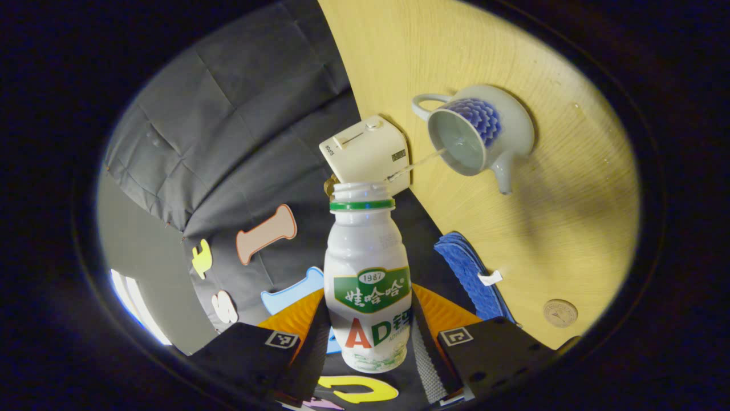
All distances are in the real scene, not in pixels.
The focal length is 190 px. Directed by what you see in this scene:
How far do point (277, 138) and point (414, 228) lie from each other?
518 millimetres

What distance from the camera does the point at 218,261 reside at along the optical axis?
0.633m

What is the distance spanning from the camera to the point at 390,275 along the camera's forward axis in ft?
0.307

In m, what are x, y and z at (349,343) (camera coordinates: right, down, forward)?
(-0.010, 0.102, 0.089)

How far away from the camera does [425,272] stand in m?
0.467

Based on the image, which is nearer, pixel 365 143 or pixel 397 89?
pixel 397 89

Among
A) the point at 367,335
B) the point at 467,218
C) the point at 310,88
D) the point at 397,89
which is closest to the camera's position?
the point at 367,335

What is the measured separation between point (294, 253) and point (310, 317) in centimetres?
51.8

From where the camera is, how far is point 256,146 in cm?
47.9

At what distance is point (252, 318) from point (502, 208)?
88.2 centimetres

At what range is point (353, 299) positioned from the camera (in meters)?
0.089

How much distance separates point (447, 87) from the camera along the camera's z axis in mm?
139

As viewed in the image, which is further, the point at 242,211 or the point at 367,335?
the point at 242,211

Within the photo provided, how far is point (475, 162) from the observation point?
0.355 ft

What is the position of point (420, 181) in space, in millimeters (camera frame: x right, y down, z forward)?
(134, -76, 424)

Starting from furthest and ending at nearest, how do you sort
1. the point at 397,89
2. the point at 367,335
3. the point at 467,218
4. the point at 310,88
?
the point at 310,88 > the point at 467,218 > the point at 397,89 > the point at 367,335

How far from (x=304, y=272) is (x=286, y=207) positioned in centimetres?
24.0

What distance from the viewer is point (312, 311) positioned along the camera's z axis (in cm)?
9.0

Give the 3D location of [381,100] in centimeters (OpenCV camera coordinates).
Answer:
(3.2, -23.8, 29.3)

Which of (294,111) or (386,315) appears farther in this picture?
(294,111)

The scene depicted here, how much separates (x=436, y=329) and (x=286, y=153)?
22.28 inches

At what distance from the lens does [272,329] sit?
62 millimetres

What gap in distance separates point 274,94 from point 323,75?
0.596ft
